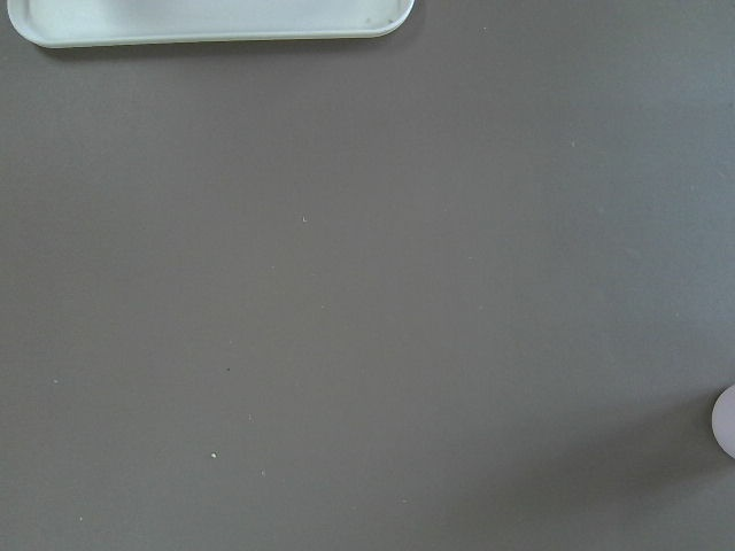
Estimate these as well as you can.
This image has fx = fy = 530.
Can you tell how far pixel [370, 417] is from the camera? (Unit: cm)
Approx. 38.1 cm
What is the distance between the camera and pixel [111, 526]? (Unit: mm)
Approx. 372 mm
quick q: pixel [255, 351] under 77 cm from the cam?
Yes
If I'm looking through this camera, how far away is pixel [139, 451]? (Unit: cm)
Approx. 37.7 cm
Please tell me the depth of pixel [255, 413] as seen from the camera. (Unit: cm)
Approx. 38.0 cm
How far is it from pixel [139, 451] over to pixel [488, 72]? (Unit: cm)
Approx. 37.8 cm
